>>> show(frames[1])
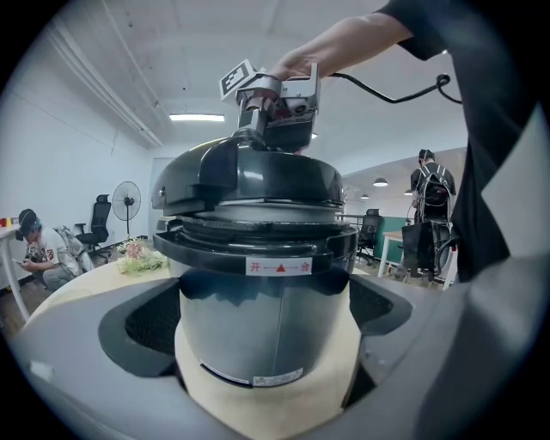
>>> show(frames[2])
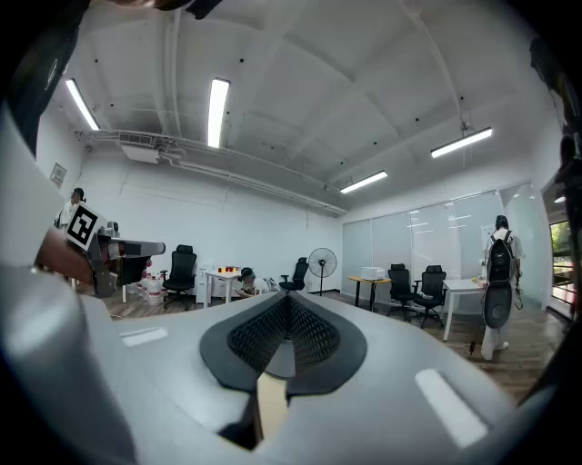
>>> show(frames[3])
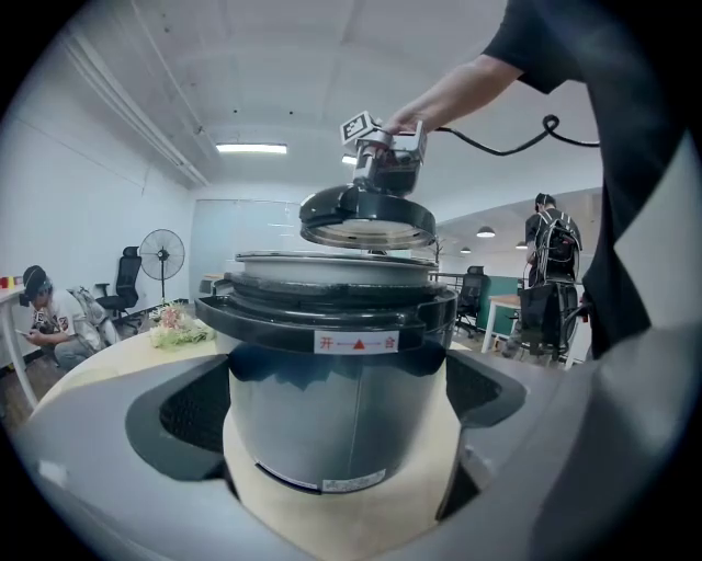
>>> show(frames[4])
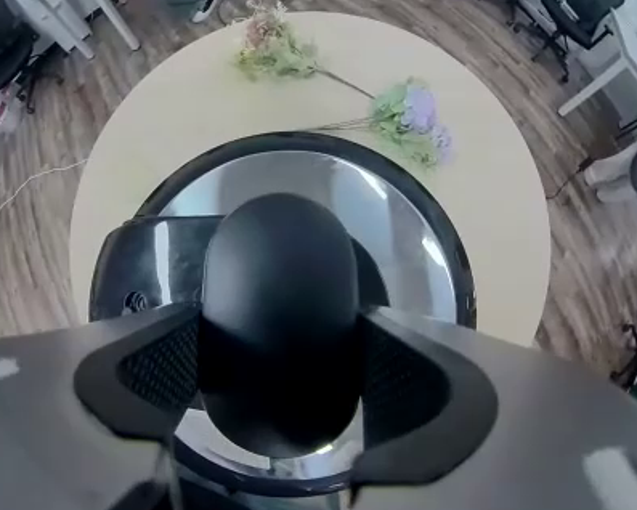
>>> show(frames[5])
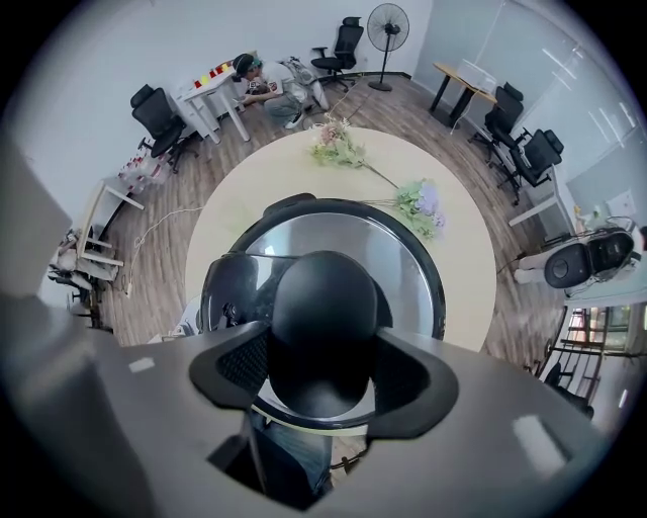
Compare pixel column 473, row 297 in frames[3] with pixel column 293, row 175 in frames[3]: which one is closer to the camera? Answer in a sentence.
Pixel column 473, row 297 in frames[3] and pixel column 293, row 175 in frames[3] differ in depth, and the closer of them is pixel column 473, row 297 in frames[3].

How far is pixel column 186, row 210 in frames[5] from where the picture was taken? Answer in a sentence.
The depth at pixel column 186, row 210 in frames[5] is 4.4 ft.

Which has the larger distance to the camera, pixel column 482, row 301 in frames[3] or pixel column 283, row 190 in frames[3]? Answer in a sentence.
Of pixel column 482, row 301 in frames[3] and pixel column 283, row 190 in frames[3], the one farther from the camera is pixel column 283, row 190 in frames[3].

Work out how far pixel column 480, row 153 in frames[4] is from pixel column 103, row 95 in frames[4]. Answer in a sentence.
From pixel column 480, row 153 in frames[4] to pixel column 103, row 95 in frames[4] it is 7.0 ft.

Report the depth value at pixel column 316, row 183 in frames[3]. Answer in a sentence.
The depth of pixel column 316, row 183 in frames[3] is 12.2 ft.

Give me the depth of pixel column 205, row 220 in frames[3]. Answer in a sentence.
Pixel column 205, row 220 in frames[3] has a depth from the camera of 9.8 ft.

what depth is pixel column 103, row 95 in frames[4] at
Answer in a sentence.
The camera is separated from pixel column 103, row 95 in frames[4] by 3.4 ft.

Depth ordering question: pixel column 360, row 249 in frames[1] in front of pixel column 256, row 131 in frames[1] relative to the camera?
no

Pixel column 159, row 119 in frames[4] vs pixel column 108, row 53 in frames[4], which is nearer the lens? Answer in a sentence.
In the depth comparison of pixel column 159, row 119 in frames[4] and pixel column 108, row 53 in frames[4], the closer one is pixel column 159, row 119 in frames[4].

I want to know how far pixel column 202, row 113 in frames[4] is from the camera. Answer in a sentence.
Judging by eye, pixel column 202, row 113 in frames[4] is 1.3 ft from the camera.

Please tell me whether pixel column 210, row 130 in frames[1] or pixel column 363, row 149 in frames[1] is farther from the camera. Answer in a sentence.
For pixel column 210, row 130 in frames[1] versus pixel column 363, row 149 in frames[1], the deeper object is pixel column 210, row 130 in frames[1].

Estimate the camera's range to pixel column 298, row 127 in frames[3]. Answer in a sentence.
The depth of pixel column 298, row 127 in frames[3] is 8.1 ft.

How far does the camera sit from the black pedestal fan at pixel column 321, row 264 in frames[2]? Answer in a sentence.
In camera coordinates, the black pedestal fan at pixel column 321, row 264 in frames[2] has a depth of 12.0 ft.

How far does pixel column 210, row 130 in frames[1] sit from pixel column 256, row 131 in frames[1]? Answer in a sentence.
The Euclidean distance from pixel column 256, row 131 in frames[1] to pixel column 210, row 130 in frames[1] measures 14.8 ft.

